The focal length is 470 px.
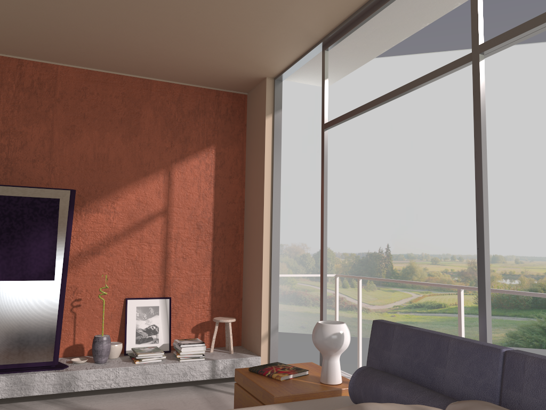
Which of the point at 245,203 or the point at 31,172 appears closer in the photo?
the point at 31,172

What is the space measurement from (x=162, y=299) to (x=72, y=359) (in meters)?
1.01

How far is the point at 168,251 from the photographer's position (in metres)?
5.03

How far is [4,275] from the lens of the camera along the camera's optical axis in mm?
4019

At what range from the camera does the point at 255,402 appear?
268 cm

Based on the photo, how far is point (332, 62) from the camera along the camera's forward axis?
15.1 ft

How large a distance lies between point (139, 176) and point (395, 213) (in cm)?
1740

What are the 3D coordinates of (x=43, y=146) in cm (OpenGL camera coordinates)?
(-225, 58, -463)

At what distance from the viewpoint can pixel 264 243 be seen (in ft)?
15.9

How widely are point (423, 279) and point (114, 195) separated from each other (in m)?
17.8

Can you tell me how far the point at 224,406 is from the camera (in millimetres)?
4022

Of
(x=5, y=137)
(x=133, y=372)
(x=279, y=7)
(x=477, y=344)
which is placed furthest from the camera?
(x=5, y=137)

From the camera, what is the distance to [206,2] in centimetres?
355

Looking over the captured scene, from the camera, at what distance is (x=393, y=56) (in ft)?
71.2

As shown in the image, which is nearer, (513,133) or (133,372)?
(133,372)

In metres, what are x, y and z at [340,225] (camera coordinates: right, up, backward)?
(3.08, -0.91, -21.59)

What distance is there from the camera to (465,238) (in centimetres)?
2008

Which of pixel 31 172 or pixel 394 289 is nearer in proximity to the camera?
pixel 31 172

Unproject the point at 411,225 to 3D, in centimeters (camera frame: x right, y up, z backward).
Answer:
(607, -90, -2074)

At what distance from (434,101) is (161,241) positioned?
1871cm

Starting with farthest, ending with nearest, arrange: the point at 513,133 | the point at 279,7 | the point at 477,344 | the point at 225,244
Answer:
the point at 513,133, the point at 225,244, the point at 279,7, the point at 477,344

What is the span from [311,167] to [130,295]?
17904 mm

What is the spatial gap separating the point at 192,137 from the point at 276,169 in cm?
105
